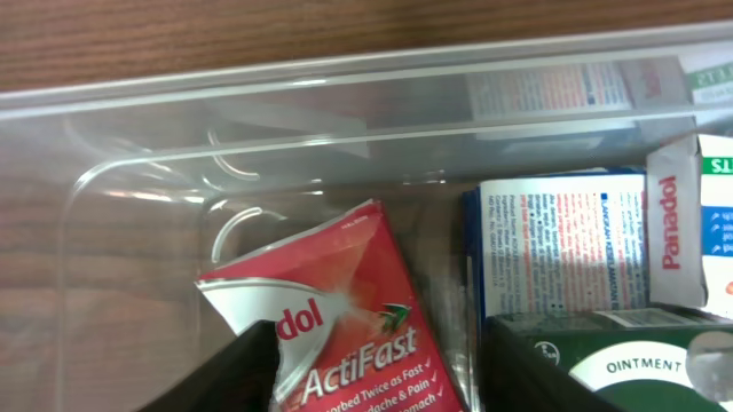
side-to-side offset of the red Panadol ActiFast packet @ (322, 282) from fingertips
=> left by 1.4 centimeters
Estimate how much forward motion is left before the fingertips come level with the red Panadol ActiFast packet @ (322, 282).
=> approx. 2.6 centimeters
